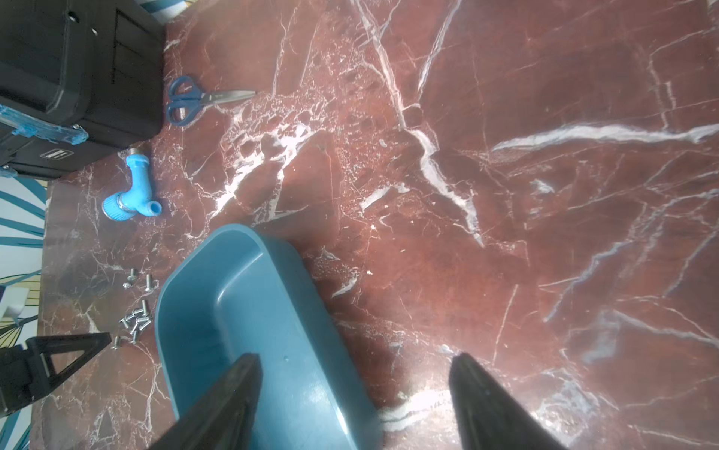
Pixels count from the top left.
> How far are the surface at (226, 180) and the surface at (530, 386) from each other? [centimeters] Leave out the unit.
36.8
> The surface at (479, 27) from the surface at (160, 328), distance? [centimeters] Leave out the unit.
40.5
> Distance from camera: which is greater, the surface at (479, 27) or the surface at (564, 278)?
surface at (479, 27)
